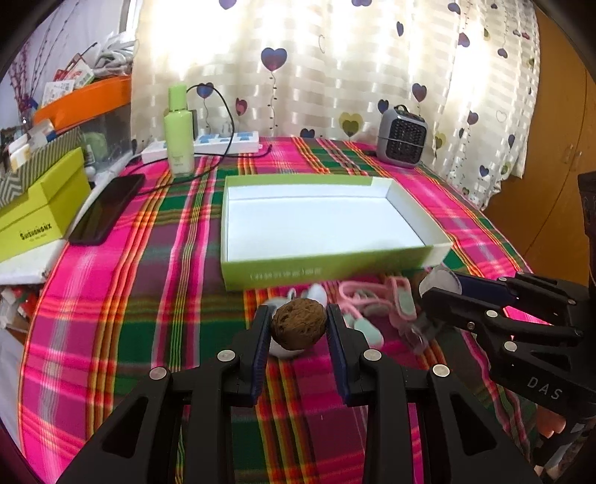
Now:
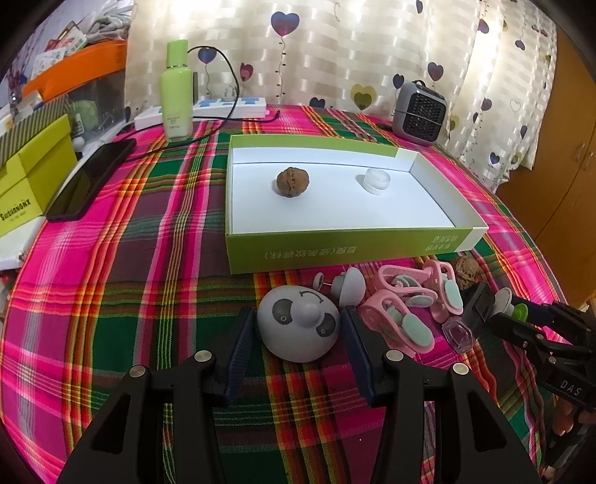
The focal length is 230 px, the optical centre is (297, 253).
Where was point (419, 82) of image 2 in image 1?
[401, 107]
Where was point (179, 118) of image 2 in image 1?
[182, 156]
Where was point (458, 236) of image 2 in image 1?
[423, 253]
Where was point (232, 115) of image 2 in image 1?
[228, 152]
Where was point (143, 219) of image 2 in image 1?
[157, 247]
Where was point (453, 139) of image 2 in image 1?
[440, 157]
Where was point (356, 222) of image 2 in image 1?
[329, 248]
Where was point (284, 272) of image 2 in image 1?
[267, 289]
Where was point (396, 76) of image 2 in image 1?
[380, 102]
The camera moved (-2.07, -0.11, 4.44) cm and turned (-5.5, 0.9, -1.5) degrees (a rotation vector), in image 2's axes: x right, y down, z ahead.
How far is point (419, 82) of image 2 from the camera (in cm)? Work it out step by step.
Match in image 1: (401, 107)
Lens distortion: too large to triangulate
Depth by eye ~ 35.6 cm
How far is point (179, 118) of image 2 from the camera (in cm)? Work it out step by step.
Match in image 1: (182, 156)
Lens distortion: too large to triangulate
Depth by eye ~ 24.3 cm
